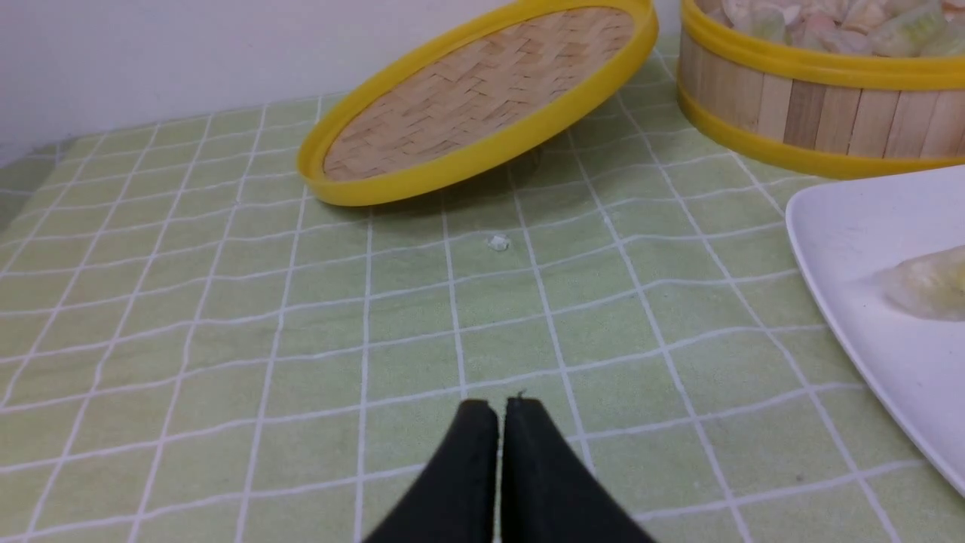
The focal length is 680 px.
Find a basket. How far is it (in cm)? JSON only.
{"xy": [835, 115], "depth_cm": 38.2}
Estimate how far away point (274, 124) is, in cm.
57.1
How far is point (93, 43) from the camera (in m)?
0.565
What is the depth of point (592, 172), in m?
0.445
